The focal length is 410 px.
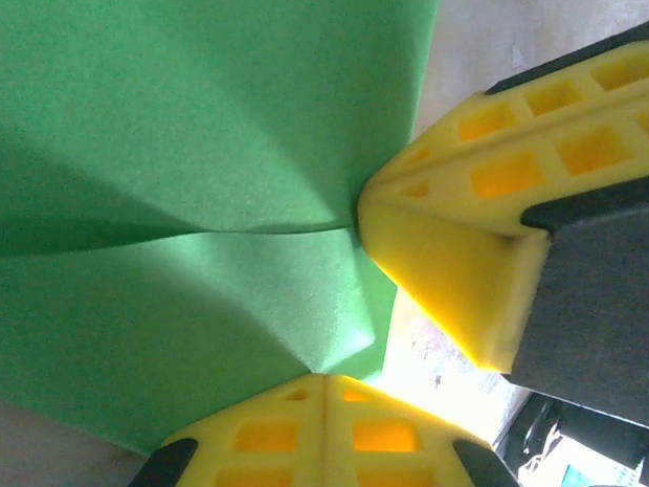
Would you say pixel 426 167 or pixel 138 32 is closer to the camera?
pixel 138 32

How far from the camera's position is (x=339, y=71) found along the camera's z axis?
74 millimetres

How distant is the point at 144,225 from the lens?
0.055 metres

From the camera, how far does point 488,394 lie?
0.699ft

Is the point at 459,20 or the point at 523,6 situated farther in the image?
the point at 523,6

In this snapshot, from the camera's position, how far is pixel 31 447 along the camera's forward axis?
0.052 meters

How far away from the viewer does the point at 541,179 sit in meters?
0.061

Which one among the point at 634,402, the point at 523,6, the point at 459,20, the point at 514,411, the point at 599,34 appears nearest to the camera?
the point at 634,402

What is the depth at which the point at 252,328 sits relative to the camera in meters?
0.075

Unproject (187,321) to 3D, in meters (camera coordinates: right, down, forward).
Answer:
(-0.021, 0.012, 0.064)

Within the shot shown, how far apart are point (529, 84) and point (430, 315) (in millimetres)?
50

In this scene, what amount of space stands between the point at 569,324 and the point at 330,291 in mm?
45

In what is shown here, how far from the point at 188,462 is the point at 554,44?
0.562 feet

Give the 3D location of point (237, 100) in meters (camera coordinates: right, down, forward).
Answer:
(-0.013, -0.021, 0.060)

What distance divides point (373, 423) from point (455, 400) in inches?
4.77

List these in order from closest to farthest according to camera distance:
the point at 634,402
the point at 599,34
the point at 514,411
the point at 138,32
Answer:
the point at 138,32 → the point at 634,402 → the point at 599,34 → the point at 514,411

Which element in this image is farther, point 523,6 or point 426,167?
point 523,6

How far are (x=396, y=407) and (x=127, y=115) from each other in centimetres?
6.4

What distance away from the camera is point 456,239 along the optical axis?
0.208 ft

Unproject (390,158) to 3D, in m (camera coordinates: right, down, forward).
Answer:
(0.015, -0.019, 0.092)

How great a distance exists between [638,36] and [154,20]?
8.4 centimetres

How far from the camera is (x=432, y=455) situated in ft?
0.197

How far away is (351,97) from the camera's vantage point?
0.078 metres
